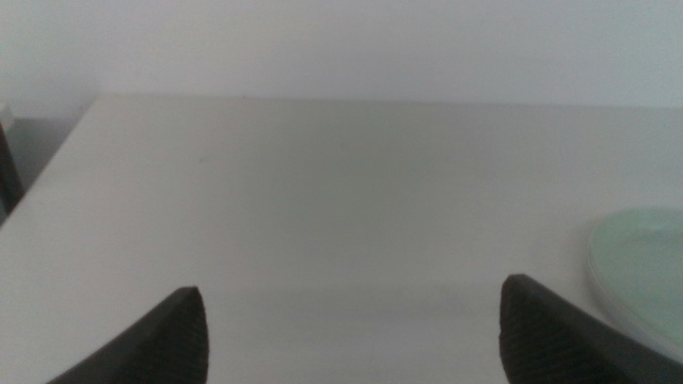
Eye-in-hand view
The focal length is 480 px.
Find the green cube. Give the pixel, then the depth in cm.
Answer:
No green cube in view
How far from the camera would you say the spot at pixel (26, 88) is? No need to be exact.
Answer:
58 centimetres
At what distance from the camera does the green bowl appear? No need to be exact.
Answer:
39 centimetres
